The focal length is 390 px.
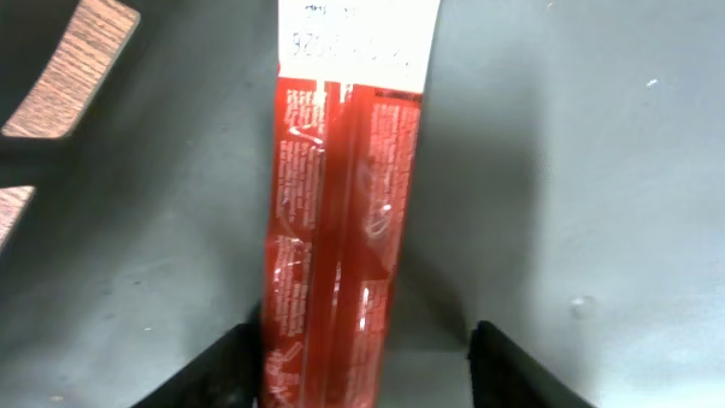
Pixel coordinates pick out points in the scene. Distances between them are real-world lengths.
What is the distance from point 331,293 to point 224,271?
0.089 ft

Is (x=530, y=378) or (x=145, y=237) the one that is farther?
(x=145, y=237)

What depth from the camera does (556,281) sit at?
0.322 ft

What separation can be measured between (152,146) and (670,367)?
0.471 ft

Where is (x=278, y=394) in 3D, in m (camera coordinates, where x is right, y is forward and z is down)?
(-0.019, 0.090, 0.044)

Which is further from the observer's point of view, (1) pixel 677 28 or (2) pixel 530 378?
(1) pixel 677 28

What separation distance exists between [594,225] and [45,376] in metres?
0.142

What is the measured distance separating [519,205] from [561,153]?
0.051ft

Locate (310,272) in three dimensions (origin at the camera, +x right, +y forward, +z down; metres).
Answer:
(-0.011, 0.086, 0.015)

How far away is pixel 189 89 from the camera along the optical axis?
3.33 inches

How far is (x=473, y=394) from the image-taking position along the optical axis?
0.298 ft

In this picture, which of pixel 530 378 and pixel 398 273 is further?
pixel 398 273

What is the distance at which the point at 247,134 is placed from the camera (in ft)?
0.286

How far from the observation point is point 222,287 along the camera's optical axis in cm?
9.4

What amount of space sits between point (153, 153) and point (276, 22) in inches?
1.55

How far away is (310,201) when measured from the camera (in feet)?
0.274

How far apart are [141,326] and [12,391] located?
3.7cm

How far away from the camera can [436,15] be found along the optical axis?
0.268ft

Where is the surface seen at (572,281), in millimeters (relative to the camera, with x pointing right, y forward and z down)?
(53, 98, 20)

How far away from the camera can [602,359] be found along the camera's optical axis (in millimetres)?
103

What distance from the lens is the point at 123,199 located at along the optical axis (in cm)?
8.8
